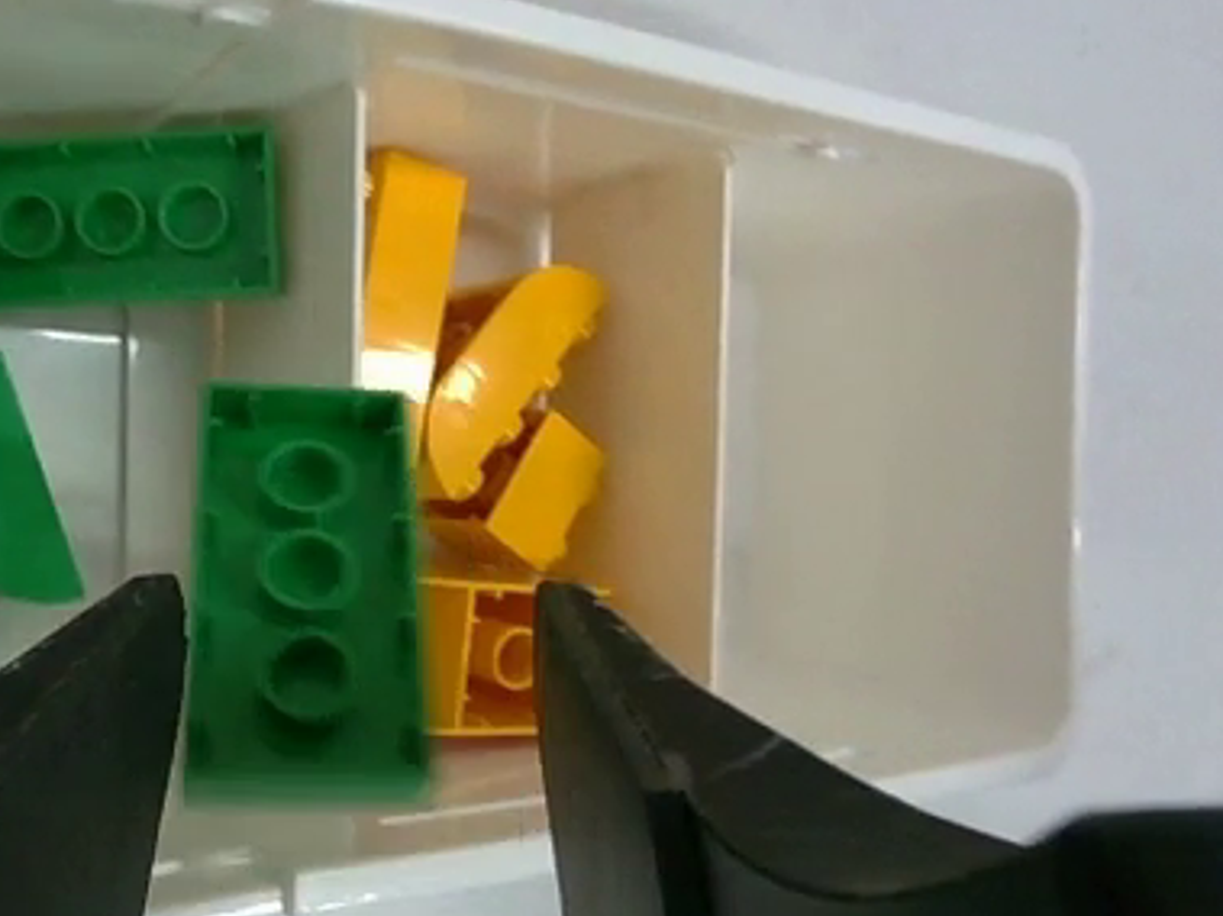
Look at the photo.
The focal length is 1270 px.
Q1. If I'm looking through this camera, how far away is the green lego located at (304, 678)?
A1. 151 mm

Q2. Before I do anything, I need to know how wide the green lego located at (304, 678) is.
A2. 27 mm

